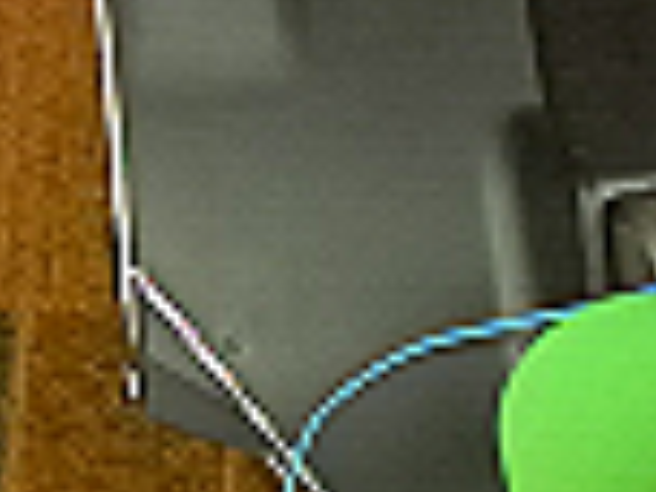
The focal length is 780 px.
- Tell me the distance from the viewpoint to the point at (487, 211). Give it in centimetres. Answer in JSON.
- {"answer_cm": 39.6}
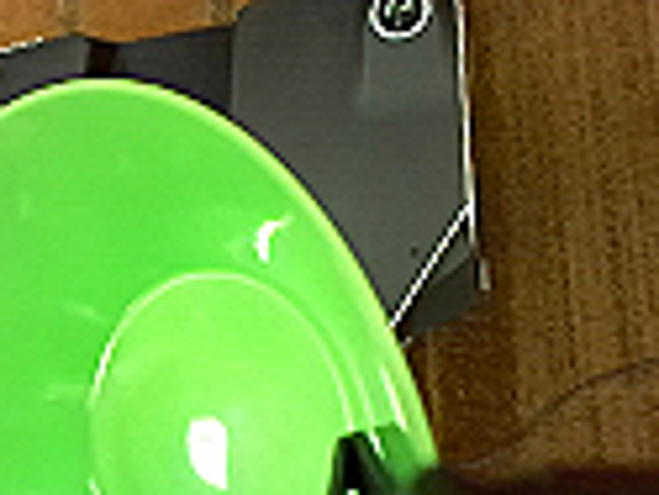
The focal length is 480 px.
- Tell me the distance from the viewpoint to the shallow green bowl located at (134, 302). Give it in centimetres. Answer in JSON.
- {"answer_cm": 18.8}
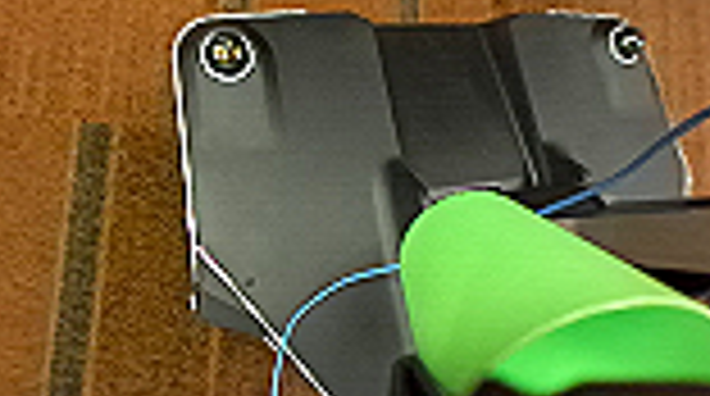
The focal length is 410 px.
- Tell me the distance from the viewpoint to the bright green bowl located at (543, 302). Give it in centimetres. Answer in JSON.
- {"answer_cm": 10.5}
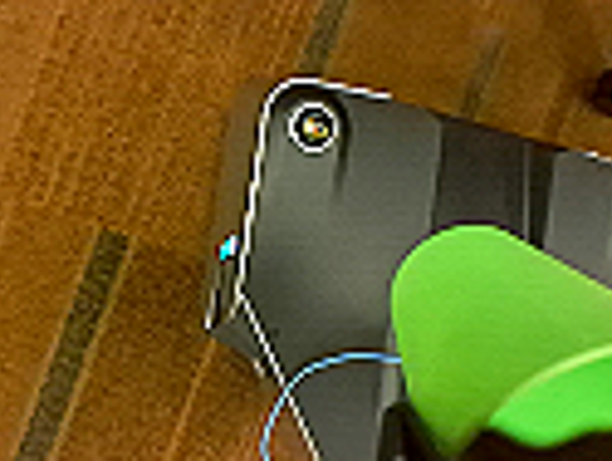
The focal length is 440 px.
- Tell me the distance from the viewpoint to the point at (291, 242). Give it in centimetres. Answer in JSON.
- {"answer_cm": 48.4}
